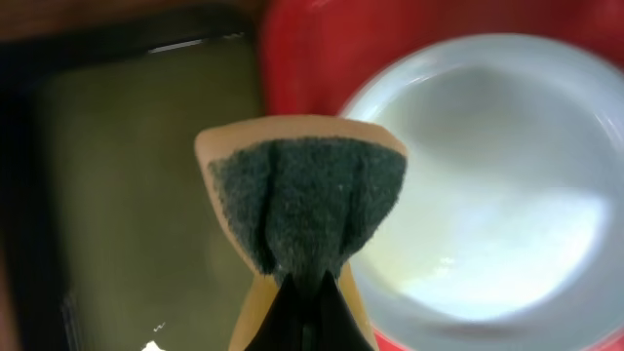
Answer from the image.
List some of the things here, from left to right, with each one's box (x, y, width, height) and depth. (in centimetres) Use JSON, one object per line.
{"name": "black tray", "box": [0, 4, 254, 347], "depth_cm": 22.4}
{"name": "red tray", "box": [261, 0, 363, 115], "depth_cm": 20.0}
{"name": "white bowl", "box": [341, 35, 283, 316], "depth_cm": 19.3}

